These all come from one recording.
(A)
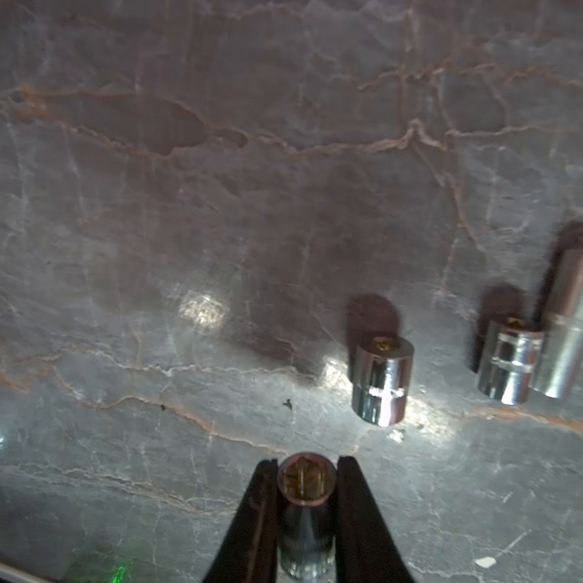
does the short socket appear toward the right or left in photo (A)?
Right.
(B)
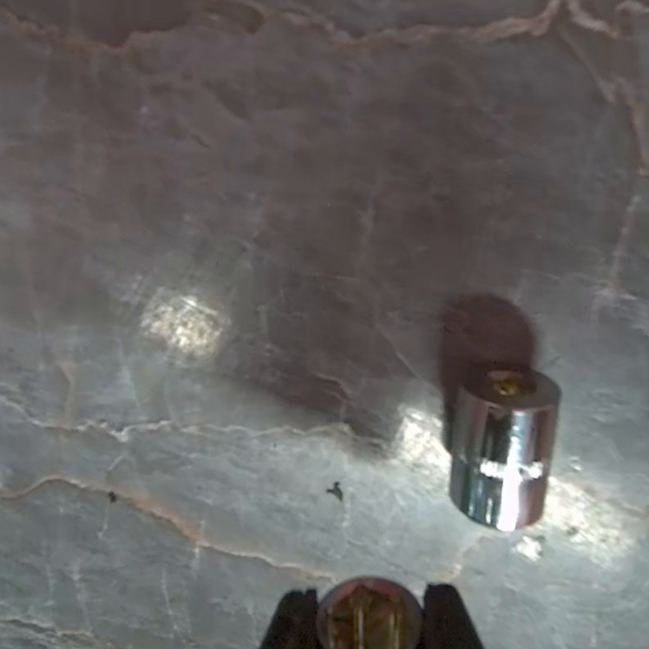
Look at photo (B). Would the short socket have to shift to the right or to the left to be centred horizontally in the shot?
Left.
